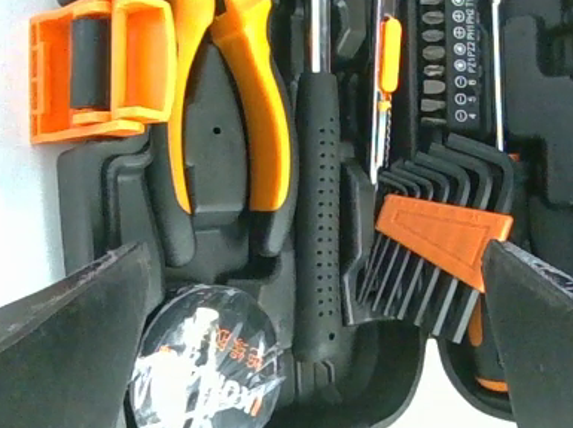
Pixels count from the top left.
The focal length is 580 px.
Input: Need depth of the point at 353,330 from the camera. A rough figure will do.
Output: about 10 in
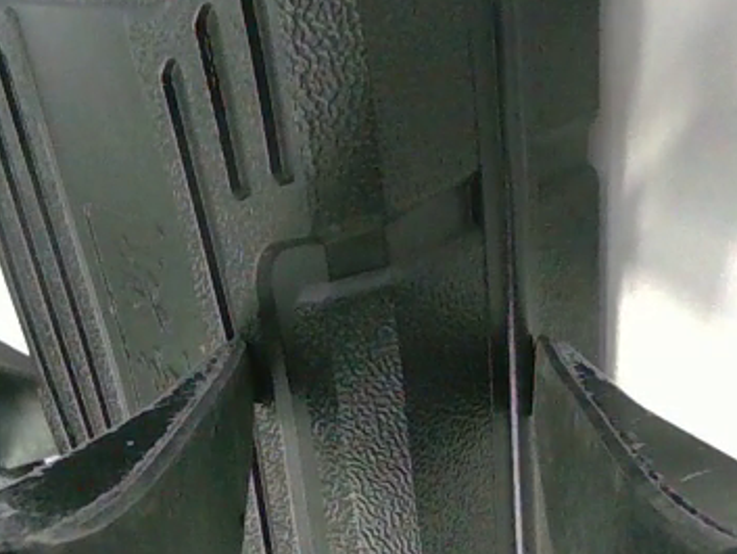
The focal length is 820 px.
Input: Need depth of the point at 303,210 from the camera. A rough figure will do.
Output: about 5 in
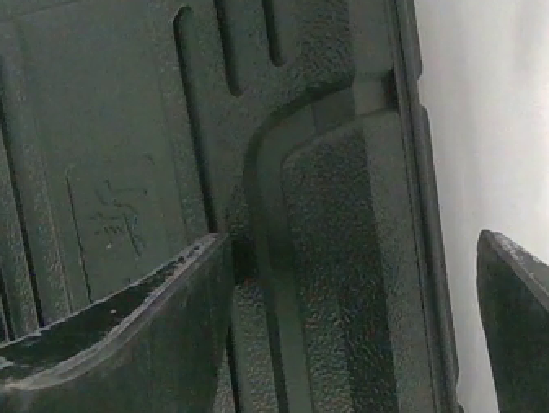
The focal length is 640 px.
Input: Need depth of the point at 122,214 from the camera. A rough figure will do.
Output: about 7 in
